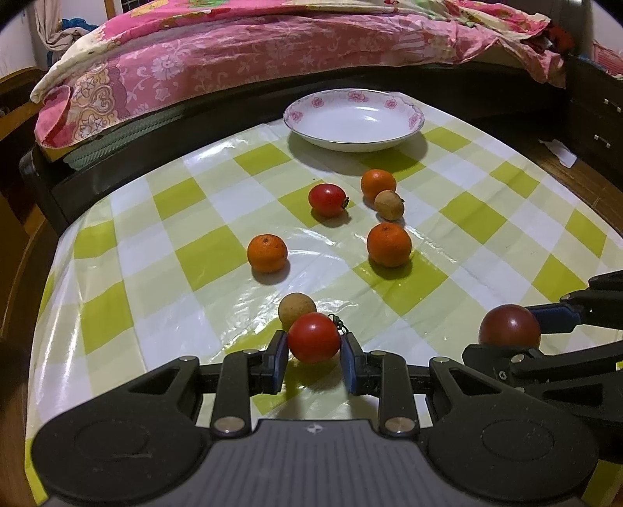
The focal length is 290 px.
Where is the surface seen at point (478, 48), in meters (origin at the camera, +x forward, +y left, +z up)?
(0.435, -0.377, 0.507)

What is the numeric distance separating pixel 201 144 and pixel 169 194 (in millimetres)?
106

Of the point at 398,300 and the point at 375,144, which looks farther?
the point at 375,144

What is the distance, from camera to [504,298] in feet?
0.621

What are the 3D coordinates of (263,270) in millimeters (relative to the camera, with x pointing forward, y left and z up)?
(213, 37, 0)

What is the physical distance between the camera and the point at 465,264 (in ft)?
0.701

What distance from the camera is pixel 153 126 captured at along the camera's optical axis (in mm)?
321

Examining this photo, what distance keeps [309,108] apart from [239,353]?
1.241 feet

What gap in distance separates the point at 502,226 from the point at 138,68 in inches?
18.59

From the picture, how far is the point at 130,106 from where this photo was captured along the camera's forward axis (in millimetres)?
282

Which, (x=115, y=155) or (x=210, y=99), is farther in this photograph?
(x=210, y=99)

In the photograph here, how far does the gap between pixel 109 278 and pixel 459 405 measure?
0.928ft

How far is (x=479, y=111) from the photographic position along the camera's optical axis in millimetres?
610

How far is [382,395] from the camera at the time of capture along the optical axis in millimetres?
75

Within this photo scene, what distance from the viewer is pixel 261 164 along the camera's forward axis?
0.325m

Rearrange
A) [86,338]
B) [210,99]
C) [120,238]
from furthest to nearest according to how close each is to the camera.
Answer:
[210,99] > [120,238] > [86,338]

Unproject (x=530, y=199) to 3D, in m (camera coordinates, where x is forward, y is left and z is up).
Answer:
(0.255, -0.246, 0.081)

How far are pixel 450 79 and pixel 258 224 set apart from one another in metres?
0.578

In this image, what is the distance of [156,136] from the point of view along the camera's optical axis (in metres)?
0.318

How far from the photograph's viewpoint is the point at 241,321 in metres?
0.195

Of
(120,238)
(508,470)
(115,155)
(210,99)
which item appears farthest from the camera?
(210,99)

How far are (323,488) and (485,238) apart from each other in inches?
9.89

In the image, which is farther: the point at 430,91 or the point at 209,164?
the point at 430,91
